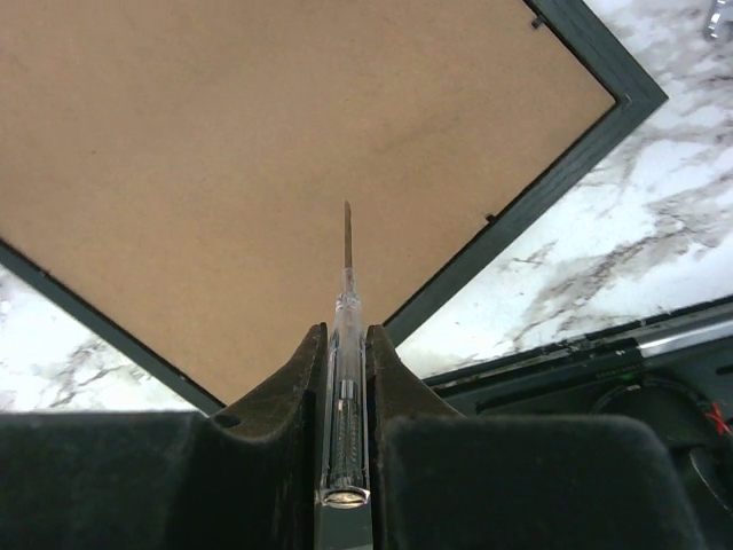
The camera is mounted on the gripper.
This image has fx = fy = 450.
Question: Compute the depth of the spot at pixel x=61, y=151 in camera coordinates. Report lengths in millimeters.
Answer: ~266 mm

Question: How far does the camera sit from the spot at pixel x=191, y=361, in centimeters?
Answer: ~32.1 cm

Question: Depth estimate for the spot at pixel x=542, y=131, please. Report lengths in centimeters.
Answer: ~23.7 cm

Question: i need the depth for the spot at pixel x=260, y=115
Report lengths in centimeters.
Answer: ~24.9 cm

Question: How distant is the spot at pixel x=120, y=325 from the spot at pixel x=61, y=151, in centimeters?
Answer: ~12.1 cm

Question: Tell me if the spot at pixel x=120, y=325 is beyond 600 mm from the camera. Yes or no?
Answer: no

